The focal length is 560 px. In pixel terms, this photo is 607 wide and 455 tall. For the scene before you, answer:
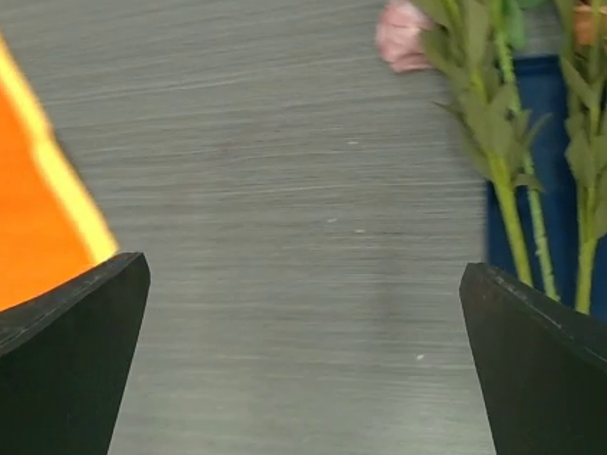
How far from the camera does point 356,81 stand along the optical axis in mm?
400

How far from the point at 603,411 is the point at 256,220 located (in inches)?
13.14

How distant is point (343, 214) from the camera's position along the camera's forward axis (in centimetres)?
38.3

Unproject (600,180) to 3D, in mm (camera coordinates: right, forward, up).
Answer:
(162, 301, 26)

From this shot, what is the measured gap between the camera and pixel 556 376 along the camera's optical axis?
0.094 meters

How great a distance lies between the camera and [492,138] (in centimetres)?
32.0

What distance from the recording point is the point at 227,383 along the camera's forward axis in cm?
38.6

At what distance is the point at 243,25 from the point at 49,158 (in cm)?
19.8

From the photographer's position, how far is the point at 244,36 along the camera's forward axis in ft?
1.439

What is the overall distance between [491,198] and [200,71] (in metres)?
0.246

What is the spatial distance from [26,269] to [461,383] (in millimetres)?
346

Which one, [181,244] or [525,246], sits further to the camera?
[181,244]

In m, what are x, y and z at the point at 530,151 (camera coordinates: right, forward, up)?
(0.143, 0.351, 0.048)

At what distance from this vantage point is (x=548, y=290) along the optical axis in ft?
1.042

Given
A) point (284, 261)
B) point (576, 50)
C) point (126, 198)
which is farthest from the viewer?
point (126, 198)

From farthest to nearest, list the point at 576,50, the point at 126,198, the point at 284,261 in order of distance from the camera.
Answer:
the point at 126,198 → the point at 284,261 → the point at 576,50

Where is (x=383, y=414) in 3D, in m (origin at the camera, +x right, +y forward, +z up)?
(0.050, 0.350, -0.115)

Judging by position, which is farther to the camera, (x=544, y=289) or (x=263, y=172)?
(x=263, y=172)

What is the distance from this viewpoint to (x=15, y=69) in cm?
51.2

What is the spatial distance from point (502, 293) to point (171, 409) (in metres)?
0.325

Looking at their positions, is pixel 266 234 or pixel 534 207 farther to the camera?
pixel 266 234

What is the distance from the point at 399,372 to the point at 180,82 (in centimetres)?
27.8

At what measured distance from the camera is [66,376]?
106 mm
